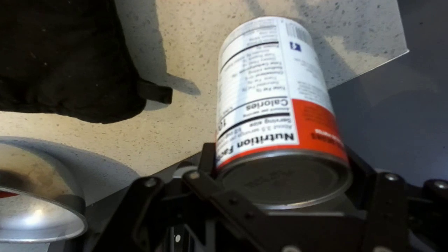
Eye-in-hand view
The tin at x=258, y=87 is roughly 6.7 centimetres across.
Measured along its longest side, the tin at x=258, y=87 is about 12.8 centimetres.
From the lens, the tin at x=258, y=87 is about 13.9 centimetres away.
